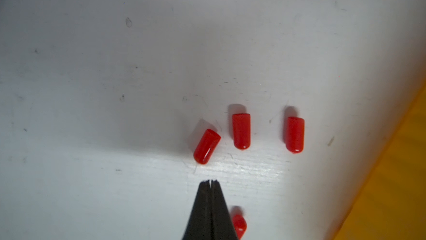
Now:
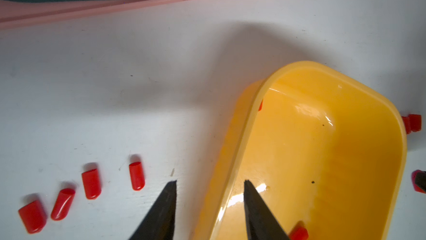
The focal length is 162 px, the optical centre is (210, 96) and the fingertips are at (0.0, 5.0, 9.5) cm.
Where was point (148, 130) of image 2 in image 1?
[315, 78]
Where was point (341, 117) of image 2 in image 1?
out of view
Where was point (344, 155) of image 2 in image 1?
out of view
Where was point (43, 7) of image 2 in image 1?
out of view
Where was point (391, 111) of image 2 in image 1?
out of view
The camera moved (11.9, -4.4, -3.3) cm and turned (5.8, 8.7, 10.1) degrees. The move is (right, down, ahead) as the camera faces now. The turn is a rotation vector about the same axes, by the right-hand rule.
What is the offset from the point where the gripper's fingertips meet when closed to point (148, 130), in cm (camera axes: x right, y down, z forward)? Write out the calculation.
Match in image 1: (315, 78)
Lens distortion: small
Without the rotation = (315, 78) rotated by (-5.8, -8.7, -10.1) degrees = (279, 81)
Shift in x = 279 − 148 = 131 px
Pixels from centre = 279 − 210 = 69 px
Depth = (focal length × move right − pixels from centre × move ahead) / shift = (162 × 11.9 − 69 × (-3.3)) / 131 = (1927.8 − (-227.7)) / 131 = 2155.5 / 131 = 16.5 cm
Right of the camera ≈ -6.3 cm
Down from the camera ≈ 3.3 cm
From the fingertips = (right, down, depth) − fingertips = (-6.3, 3.3, 16.5) − (0.0, 5.0, 9.5) = (-6.3, -1.7, 7.0) cm
Would the fingertips close on that exact spot? no
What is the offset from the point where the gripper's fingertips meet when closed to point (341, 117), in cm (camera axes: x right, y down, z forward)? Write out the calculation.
Match in image 1: out of view, so can't triangulate
Depth by eye ≈ 18.8 cm
Right of the camera ≈ 15.3 cm
Down from the camera ≈ 2.3 cm
From the fingertips = (right, down, depth) − fingertips = (15.3, 2.3, 18.8) − (0.0, 5.0, 9.5) = (15.3, -2.7, 9.3) cm
Would the fingertips close on that exact spot? no
